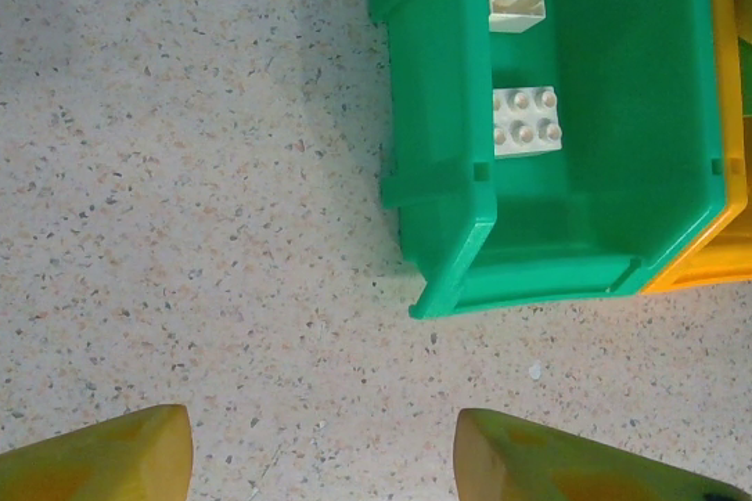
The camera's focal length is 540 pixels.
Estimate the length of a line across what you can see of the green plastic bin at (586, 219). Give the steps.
Physical span: about 13.5 cm
Edges: (393, 115), (715, 92)
Span in pixels = sqrt((715 - 393)^2 + (115 - 92)^2) = 323 px
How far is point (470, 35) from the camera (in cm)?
18.8
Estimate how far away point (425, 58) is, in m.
0.223
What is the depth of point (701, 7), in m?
0.226
